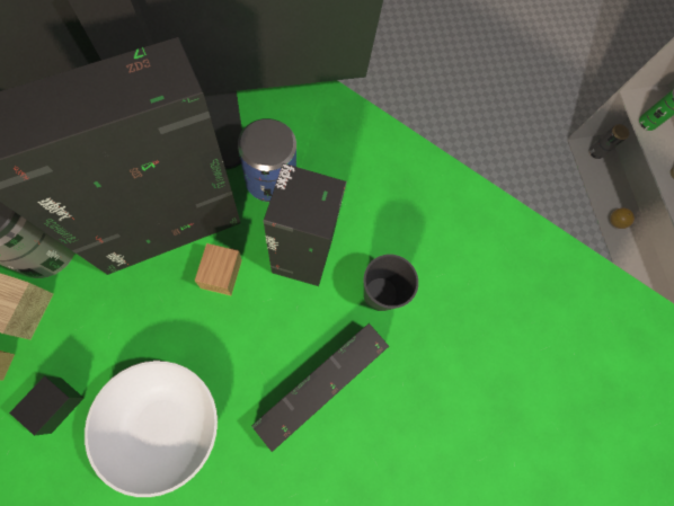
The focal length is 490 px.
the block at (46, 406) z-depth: 0.569 m.
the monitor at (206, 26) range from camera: 0.560 m.
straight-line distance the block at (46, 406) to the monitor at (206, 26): 0.476 m.
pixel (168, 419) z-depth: 0.614 m.
